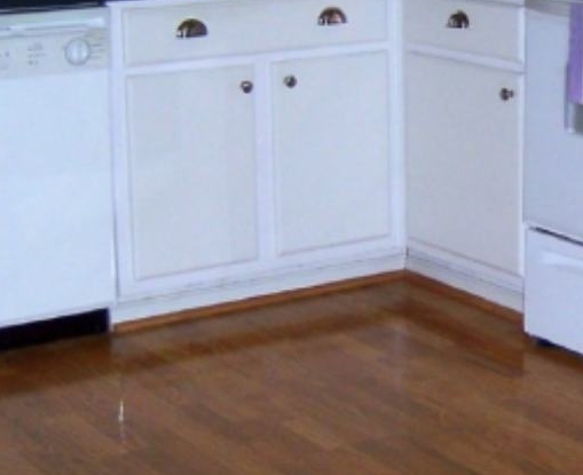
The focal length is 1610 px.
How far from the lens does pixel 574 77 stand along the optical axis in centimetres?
363

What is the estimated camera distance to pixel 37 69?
386 centimetres

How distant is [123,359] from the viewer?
157 inches

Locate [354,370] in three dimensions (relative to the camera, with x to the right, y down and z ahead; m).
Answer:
(0.15, 0.31, 3.84)

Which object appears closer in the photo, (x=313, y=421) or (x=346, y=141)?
(x=313, y=421)

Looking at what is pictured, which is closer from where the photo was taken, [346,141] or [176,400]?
[176,400]

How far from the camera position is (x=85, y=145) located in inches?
156

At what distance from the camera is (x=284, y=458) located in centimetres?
333

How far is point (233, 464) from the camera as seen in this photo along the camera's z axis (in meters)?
3.31

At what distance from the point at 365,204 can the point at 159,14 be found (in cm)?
82

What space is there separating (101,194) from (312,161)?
1.97 ft

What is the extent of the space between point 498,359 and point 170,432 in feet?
2.78

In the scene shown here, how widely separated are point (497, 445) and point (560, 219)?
0.69m

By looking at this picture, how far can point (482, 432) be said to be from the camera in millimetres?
3427

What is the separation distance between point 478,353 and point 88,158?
3.48 ft

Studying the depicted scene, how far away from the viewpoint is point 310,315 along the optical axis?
14.0ft

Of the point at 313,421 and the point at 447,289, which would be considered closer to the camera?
the point at 313,421

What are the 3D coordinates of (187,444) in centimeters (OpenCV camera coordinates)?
(-21, 43, 342)

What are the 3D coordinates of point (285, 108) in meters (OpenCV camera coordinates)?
(-0.02, -0.34, 4.23)

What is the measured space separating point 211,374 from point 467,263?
0.82m

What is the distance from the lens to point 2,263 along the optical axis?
3923mm
